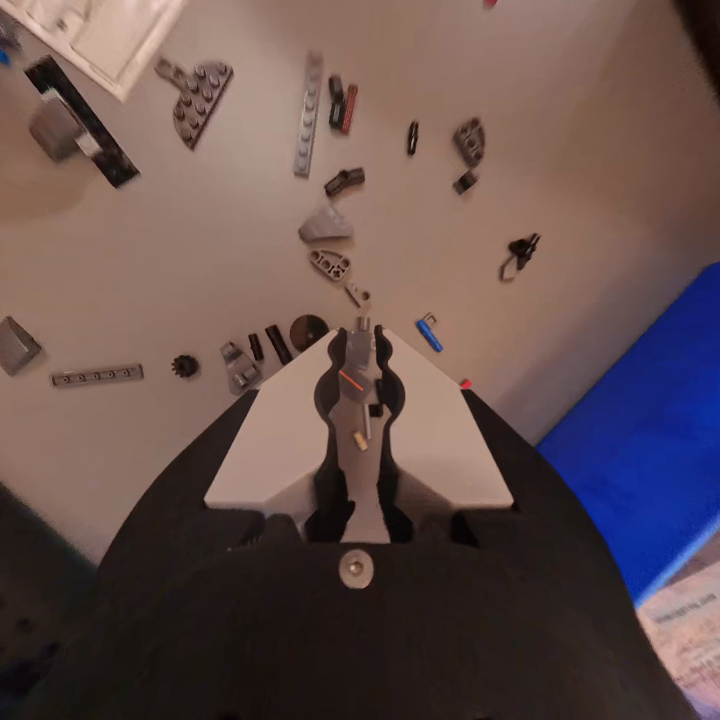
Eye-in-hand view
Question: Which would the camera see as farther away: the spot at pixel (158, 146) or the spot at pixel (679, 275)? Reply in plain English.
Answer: Measured from the camera, the farther of the spot at pixel (158, 146) and the spot at pixel (679, 275) is the spot at pixel (679, 275).

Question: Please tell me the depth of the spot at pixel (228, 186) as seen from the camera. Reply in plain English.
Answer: The photo places the spot at pixel (228, 186) at a depth of 173 millimetres.

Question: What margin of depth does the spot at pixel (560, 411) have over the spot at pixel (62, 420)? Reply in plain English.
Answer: The spot at pixel (560, 411) is more remote from the camera than the spot at pixel (62, 420) by 36 millimetres.

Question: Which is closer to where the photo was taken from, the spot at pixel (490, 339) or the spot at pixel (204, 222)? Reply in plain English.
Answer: Between the spot at pixel (490, 339) and the spot at pixel (204, 222), the one that comes first in depth is the spot at pixel (204, 222).

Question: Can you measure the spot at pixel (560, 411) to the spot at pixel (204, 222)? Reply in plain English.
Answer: Measured point to point, the spot at pixel (560, 411) and the spot at pixel (204, 222) are 262 millimetres apart.

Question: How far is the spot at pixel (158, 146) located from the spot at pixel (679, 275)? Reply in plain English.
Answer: From the spot at pixel (158, 146) to the spot at pixel (679, 275) it is 342 millimetres.

